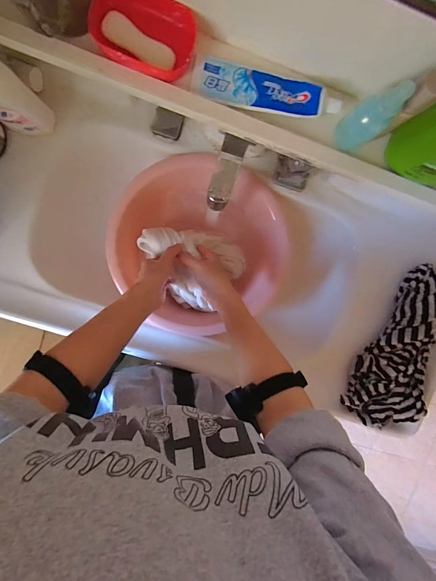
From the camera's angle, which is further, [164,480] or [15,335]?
[15,335]

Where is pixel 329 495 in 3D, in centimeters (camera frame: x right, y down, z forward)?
(9.1, 16.8, 24.5)

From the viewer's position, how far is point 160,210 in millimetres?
605

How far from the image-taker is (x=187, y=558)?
16.7cm

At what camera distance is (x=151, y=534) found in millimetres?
178

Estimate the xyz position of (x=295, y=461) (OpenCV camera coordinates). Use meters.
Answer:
(0.074, 0.163, 0.287)

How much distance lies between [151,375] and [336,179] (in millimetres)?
475

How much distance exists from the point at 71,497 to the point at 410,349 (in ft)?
1.85

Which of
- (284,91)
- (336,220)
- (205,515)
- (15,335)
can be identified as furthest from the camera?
(15,335)

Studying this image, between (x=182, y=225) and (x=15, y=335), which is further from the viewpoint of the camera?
(x=15, y=335)

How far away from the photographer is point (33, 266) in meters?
0.56

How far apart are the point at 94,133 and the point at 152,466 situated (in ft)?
1.81

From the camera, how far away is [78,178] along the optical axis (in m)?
0.57

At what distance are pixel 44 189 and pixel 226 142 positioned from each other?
1.133 ft

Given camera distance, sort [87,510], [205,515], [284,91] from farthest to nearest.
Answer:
[284,91] > [205,515] > [87,510]

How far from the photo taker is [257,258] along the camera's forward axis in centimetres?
63.3

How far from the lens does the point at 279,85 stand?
1.244 feet

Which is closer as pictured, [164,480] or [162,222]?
[164,480]

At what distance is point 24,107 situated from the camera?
442 mm

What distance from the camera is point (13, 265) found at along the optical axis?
0.56m

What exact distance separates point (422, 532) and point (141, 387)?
1930mm

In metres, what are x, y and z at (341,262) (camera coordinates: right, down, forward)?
(0.244, -0.056, 0.594)

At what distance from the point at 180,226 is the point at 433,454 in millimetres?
1774
